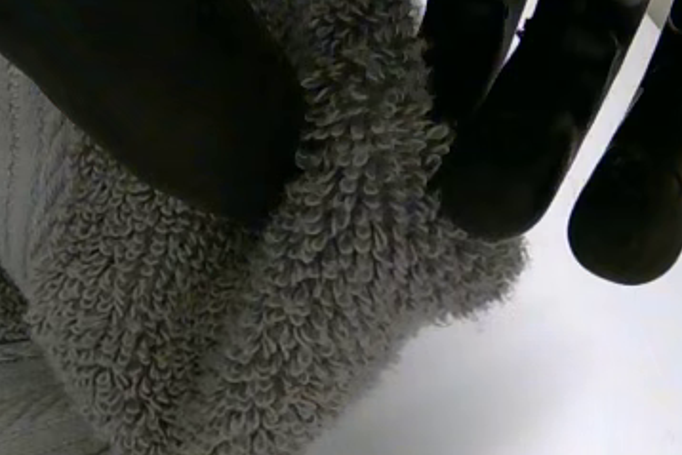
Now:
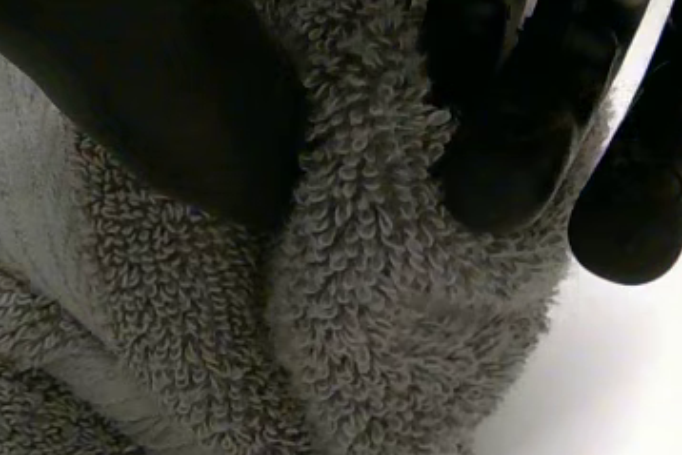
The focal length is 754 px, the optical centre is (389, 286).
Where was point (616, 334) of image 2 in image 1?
[460, 348]
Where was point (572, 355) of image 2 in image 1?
[413, 366]
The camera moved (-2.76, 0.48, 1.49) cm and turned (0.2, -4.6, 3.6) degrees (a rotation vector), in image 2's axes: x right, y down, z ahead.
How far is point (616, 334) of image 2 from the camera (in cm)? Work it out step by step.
Match in image 1: (460, 348)
Lens distortion: small
With the camera's turn undone = (460, 348) rotated by (-0.2, 4.6, -3.6) degrees = (526, 345)
Parallax in x = 526 − 616 = -90 px
Pixels from centre = 526 − 389 = 137 px
Depth = (focal length × move right − pixels from centre × move ahead) ÷ parallax = (754 × (-2.76) − 137 × 1.49) ÷ (-90) = (-2081.04 − 204.13) ÷ (-90) = -2285.17 ÷ (-90) = 25.4 cm
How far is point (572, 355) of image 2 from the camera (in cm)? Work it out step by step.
Match in image 1: (413, 366)
Lens distortion: small
With the camera's turn undone = (413, 366) rotated by (-0.2, 4.6, -3.6) degrees = (479, 366)
Parallax in x = 479 − 572 = -93 px
Pixels from centre = 479 − 389 = 90 px
Depth = (focal length × move right − pixels from centre × move ahead) ÷ parallax = (754 × (-2.76) − 90 × 1.49) ÷ (-93) = (-2081.04 − 134.1) ÷ (-93) = -2215.14 ÷ (-93) = 23.8 cm
